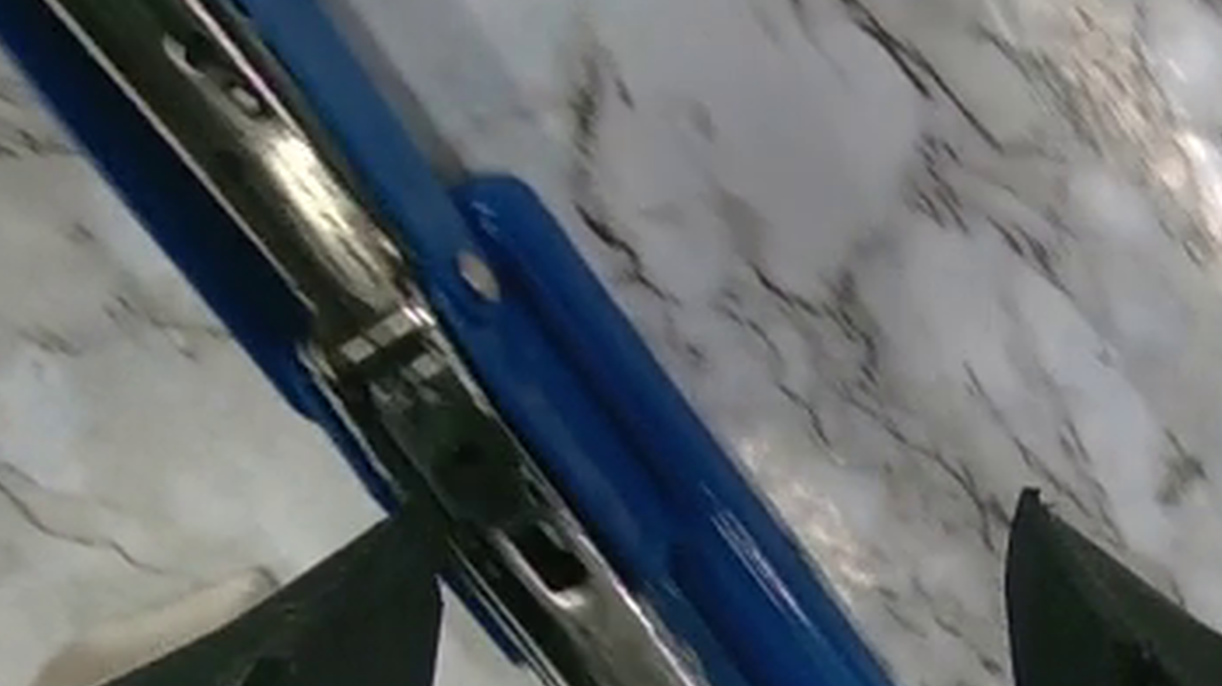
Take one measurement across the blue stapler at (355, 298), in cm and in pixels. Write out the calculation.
Real size ≈ 3.5 cm
Edge pixels: (267, 369), (504, 179)
Size in the image = √((504 − 267)² + (369 − 179)²) = 304 px
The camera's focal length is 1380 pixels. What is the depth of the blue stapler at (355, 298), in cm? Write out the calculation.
Distance = focal length × real size ÷ size in the image = 1380 × 3.5 ÷ 304 = 15.9 cm
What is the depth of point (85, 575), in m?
0.19
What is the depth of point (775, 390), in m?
0.18
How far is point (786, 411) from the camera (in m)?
0.18
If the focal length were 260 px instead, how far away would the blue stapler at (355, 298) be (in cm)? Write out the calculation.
Distance = focal length × real size ÷ size in the image = 260 × 3.5 ÷ 304 = 3.0 cm
